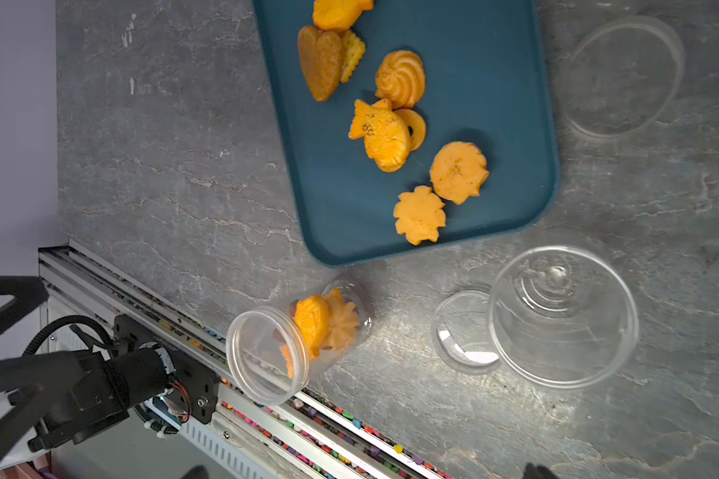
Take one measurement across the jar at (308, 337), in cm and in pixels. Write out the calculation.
Physical size: about 13.5 cm
Opposite edges: (231, 371), (371, 310)
Size in pixels = sqrt((371 - 231)^2 + (371 - 310)^2) = 153 px
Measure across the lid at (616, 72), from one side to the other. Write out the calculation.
Physical size: about 6.5 cm
Opposite edges: (583, 39), (658, 114)
Size in pixels = sqrt((658 - 583)^2 + (114 - 39)^2) = 106 px
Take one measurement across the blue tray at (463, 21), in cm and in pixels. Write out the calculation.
Physical size: about 22.5 cm
Opposite edges: (279, 123), (546, 74)
Size in pixels = sqrt((546 - 279)^2 + (123 - 74)^2) = 271 px
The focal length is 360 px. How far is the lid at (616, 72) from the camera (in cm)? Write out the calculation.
Distance from the camera = focal length * physical size / size in pixels = 360 * 6.5 / 106 = 22.1 cm
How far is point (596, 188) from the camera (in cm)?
24.6
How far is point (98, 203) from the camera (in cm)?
49.8
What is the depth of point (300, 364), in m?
0.241
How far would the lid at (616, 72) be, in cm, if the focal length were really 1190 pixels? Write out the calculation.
Distance from the camera = focal length * physical size / size in pixels = 1190 * 6.5 / 106 = 73.0 cm
